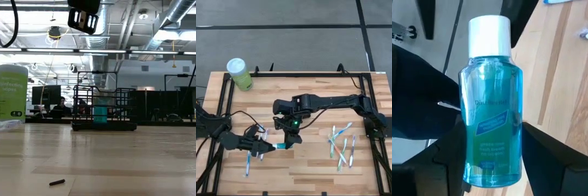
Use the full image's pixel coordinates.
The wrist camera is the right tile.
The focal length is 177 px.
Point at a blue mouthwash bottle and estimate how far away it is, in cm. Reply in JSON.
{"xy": [490, 109], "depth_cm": 8.6}
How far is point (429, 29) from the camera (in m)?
0.086
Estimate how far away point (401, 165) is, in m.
0.036
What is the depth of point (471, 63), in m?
0.089
